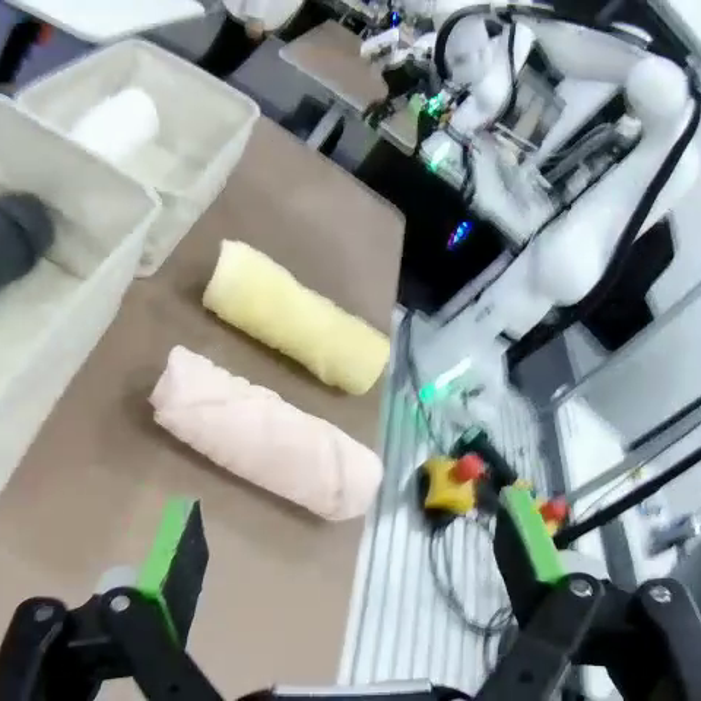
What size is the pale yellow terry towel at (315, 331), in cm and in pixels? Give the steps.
Actual size ~ 20.9 cm
Opposite edges: (215, 269), (382, 372)
Size in pixels = sqrt((382 - 215)**2 + (372 - 269)**2) = 196 px
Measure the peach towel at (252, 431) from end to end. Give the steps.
Actual size ~ 20.8 cm
Opposite edges: (158, 384), (374, 493)
Size in pixels = sqrt((374 - 158)**2 + (493 - 384)**2) = 242 px
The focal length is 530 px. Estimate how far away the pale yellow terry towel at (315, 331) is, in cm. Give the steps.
Depth = focal length * actual size / size in pixels = 530 * 20.9 / 196 = 56.5 cm
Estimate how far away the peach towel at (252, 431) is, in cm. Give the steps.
Depth = focal length * actual size / size in pixels = 530 * 20.8 / 242 = 45.6 cm
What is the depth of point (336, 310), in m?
0.58
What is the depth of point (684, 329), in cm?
245.9
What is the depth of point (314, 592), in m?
0.43
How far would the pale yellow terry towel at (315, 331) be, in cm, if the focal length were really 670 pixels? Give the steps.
Depth = focal length * actual size / size in pixels = 670 * 20.9 / 196 = 71.4 cm
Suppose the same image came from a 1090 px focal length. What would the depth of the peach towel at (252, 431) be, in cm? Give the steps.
Depth = focal length * actual size / size in pixels = 1090 * 20.8 / 242 = 93.7 cm
